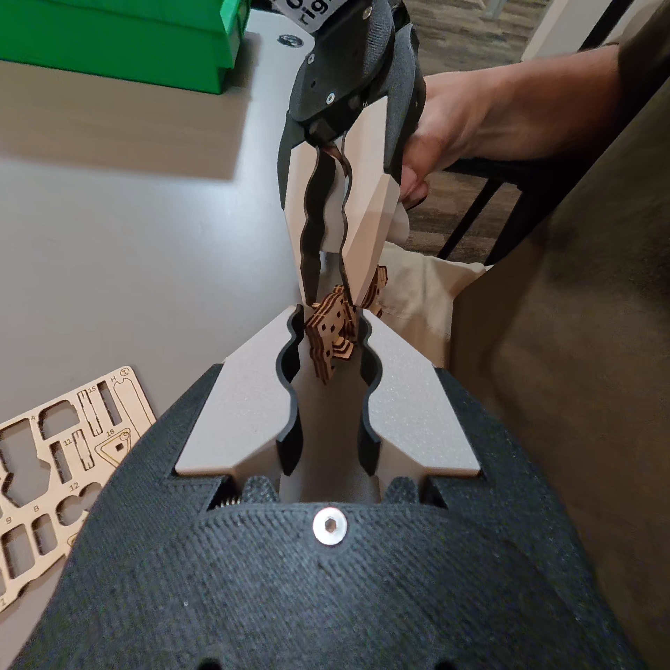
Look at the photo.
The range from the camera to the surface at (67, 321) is 7 inches.
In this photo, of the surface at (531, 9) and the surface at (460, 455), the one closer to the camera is the surface at (460, 455).
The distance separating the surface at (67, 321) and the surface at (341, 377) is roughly 7 inches.
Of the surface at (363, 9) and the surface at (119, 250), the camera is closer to the surface at (363, 9).
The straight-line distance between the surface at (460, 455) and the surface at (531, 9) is 187 inches.
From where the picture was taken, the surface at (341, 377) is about 7 inches away.
